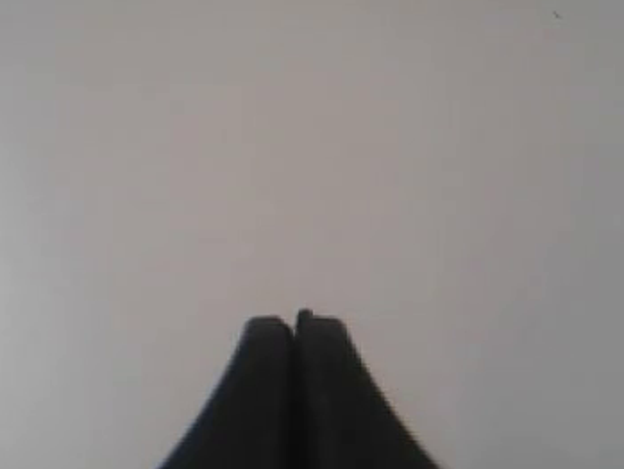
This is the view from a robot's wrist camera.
Q: Compute the depth of the spot at pixel (x=328, y=117) in camera coordinates. I need it in cm. Just the number.
A: 34.9
Q: Depth estimate for the spot at pixel (x=16, y=11), please. I need it in cm. Just the number.
A: 42.1
Q: How far does the camera sit from the spot at pixel (x=512, y=459)? I need it in cm. Just the number.
A: 24.3
Q: Quick one: the spot at pixel (x=111, y=403) or the spot at pixel (x=578, y=151), which is farther out from the camera?
A: spot at pixel (x=578, y=151)
Q: How far away does the spot at pixel (x=67, y=385) sit from the point where this was shot? I need it in cm. Just the number.
A: 26.5
Q: What depth would a depth sensor at the camera report for the spot at pixel (x=489, y=163)? I need it in cm. Just the number.
A: 32.5
